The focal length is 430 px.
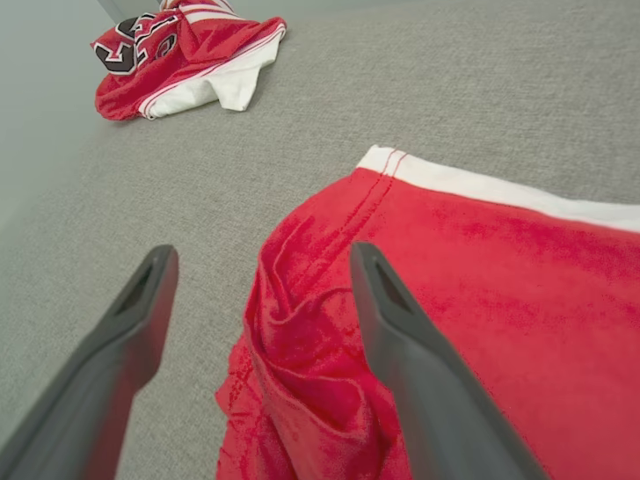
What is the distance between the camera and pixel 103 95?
422mm

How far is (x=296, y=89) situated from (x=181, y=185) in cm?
11.3

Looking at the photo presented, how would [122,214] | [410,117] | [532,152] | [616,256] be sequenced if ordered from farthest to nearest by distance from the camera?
[122,214] > [410,117] > [532,152] > [616,256]

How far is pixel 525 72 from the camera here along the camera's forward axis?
245 mm

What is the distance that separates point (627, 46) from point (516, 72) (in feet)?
0.162

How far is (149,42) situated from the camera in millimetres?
403

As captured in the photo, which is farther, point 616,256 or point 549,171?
point 549,171

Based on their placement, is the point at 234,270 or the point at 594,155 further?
the point at 234,270

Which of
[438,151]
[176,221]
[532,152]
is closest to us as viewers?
[532,152]

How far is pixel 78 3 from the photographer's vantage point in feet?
2.569

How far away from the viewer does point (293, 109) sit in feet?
1.015

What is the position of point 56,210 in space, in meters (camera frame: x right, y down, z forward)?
(-0.255, -0.028, 0.385)

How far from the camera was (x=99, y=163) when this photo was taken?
402 mm

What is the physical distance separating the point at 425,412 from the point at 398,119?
21.3cm

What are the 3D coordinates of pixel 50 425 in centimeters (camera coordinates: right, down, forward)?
(-3.9, 2.7, 5.8)

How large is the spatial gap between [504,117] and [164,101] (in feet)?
0.943

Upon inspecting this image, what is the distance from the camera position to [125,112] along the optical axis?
0.416 metres

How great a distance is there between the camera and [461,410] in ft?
0.228

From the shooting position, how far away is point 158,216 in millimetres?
299

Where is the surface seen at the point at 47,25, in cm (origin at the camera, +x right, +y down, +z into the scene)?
(-52.5, -41.9, 74.6)

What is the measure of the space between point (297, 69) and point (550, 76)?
0.588ft
